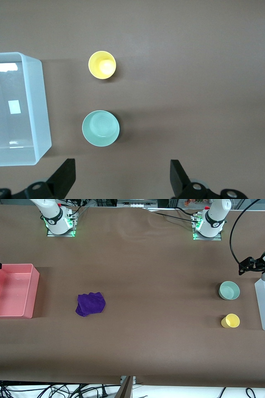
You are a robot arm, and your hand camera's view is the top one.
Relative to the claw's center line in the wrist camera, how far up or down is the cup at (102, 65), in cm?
up by 14.6
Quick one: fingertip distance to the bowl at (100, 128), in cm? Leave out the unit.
41.1
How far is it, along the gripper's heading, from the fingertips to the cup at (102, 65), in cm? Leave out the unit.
37.5
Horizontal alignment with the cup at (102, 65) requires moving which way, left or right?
left
